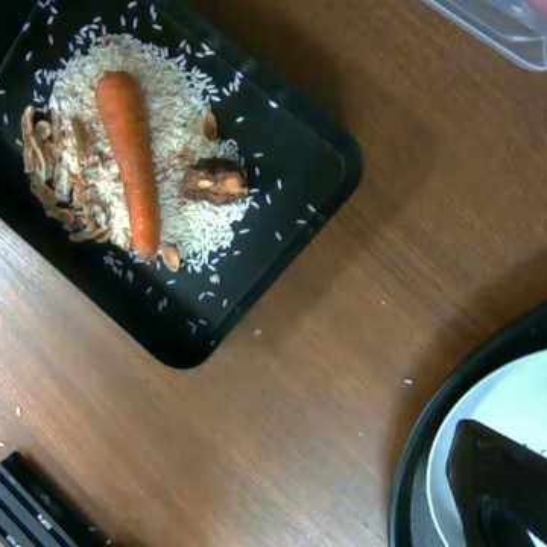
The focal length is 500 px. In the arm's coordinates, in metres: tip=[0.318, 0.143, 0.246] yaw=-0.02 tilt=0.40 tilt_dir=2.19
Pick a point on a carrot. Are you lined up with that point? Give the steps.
Carrot: at (123, 111)
Going straight down, the gripper lands at: (304, 275)
Offset right in the image ≈ -0.116 m
Offset up in the image ≈ 0.106 m
Image right, in the arm's axes = (cos(yaw), sin(yaw)) = (cos(-0.02), sin(-0.02)) = (1.000, -0.020)
Image up, in the arm's axes = (-sin(yaw), cos(yaw)) = (0.020, 1.000)
Move = offset right * image right + offset up * image up = -0.116 * (1.000, -0.020) + 0.106 * (0.020, 1.000) = (-0.114, 0.108) m
Target = tip + move = (0.318, 0.143) + (-0.114, 0.108) = (0.204, 0.251) m
Length of the move = sqrt((-0.114)^2 + 0.108^2) = 0.157 m
Lined up (within 0.02 m)? 0.157 >= 0.02, so no
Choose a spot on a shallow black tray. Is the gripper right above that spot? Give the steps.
Shallow black tray: at (312, 154)
Going straight down, the gripper lands at: (304, 275)
Offset right in the image ≈ 0.003 m
Offset up in the image ≈ 0.080 m
Image right, in the arm's axes = (cos(yaw), sin(yaw)) = (cos(-0.02), sin(-0.02)) = (1.000, -0.020)
Image up, in the arm's axes = (-sin(yaw), cos(yaw)) = (0.020, 1.000)
Move = offset right * image right + offset up * image up = 0.003 * (1.000, -0.020) + 0.080 * (0.020, 1.000) = (0.005, 0.080) m
Target = tip + move = (0.318, 0.143) + (0.005, 0.080) = (0.323, 0.223) m
Length of the move = sqrt(0.005^2 + 0.080^2) = 0.080 m
Lined up (within 0.02 m)? 0.080 >= 0.02, so no
